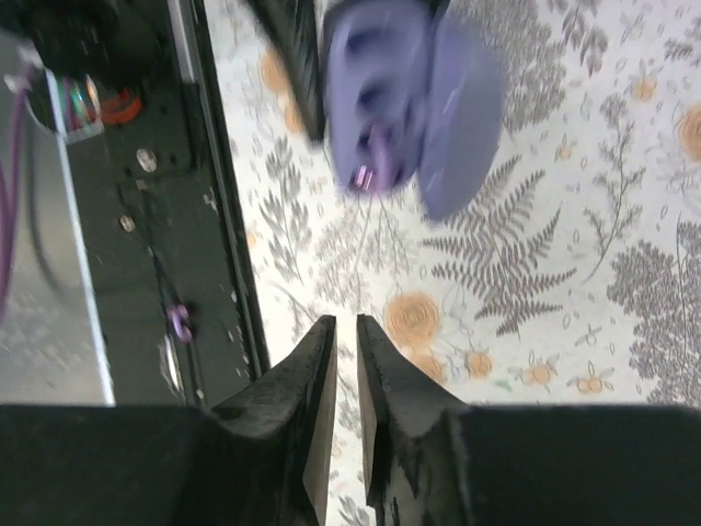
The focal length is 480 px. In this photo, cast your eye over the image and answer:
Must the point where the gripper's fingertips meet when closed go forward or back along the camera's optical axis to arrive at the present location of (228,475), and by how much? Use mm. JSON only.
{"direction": "back", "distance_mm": 102}

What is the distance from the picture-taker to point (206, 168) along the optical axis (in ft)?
1.22

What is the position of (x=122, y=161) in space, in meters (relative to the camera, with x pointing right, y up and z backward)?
(-0.183, 0.081, -0.378)

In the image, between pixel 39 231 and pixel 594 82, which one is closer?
pixel 594 82

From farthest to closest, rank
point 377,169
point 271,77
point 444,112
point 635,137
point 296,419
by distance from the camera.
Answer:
point 271,77
point 635,137
point 377,169
point 444,112
point 296,419

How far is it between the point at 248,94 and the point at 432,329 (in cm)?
22.8

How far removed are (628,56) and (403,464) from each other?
1.196ft

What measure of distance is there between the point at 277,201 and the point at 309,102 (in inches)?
8.87

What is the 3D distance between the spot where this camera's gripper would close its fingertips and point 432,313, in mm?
207

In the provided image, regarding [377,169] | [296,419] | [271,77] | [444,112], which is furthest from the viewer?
[271,77]

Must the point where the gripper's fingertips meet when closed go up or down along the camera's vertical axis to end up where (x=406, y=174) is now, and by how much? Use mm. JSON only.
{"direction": "up", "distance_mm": 48}

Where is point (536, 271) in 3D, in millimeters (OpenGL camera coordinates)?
(131, -6, -335)

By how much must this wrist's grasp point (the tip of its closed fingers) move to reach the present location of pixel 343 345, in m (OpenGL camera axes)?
(-0.004, -0.042, -0.207)

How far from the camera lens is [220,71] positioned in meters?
0.37

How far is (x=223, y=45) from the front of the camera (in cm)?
37.3

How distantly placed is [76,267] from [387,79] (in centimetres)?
35.8

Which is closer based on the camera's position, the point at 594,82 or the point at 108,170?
the point at 594,82

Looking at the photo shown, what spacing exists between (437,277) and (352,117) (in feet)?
0.75

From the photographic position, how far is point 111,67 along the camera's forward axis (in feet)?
1.09

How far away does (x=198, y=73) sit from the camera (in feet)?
1.23

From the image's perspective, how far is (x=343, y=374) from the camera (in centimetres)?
35.6

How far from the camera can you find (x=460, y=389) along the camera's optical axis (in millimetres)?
343

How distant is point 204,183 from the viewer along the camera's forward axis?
37.3 centimetres

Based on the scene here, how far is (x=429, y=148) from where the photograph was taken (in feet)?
0.43

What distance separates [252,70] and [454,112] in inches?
11.56

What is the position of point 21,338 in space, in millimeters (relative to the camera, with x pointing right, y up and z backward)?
(-280, -64, -397)

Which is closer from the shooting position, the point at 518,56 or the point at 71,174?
the point at 518,56
